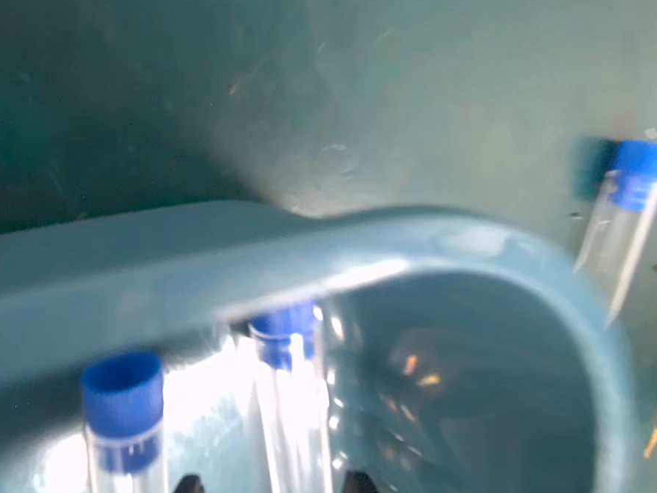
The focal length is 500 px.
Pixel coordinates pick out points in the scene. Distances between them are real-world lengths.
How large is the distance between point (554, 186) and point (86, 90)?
14.1 centimetres

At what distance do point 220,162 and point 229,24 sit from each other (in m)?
0.026

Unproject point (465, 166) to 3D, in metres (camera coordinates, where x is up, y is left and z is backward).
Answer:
(0.021, -0.037, -0.143)

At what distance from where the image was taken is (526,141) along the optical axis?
0.154m

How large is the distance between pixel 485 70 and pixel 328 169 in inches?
2.09

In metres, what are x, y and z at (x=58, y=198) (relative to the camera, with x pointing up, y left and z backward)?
(0.009, 0.051, -0.088)

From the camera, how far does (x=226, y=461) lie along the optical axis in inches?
4.78

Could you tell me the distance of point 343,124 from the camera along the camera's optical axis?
118 mm

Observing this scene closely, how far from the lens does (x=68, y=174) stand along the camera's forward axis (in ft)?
0.289

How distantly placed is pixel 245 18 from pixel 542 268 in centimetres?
7.3

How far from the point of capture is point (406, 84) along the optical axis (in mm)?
125

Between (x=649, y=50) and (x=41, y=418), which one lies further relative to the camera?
(x=649, y=50)

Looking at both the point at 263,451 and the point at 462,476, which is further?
the point at 263,451

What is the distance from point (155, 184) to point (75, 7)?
0.108 feet

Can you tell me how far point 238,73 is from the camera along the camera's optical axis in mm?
101

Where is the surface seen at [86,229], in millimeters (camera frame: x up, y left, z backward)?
(3, 46, -89)

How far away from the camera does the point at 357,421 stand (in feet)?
0.423

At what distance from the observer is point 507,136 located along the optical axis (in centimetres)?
14.9

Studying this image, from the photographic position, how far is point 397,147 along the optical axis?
0.420 ft

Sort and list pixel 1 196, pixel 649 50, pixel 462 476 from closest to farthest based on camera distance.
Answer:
1. pixel 1 196
2. pixel 462 476
3. pixel 649 50

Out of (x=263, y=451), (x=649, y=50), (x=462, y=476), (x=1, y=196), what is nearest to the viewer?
(x=1, y=196)

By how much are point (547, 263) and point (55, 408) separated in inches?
3.57

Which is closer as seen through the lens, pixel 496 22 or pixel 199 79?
pixel 199 79
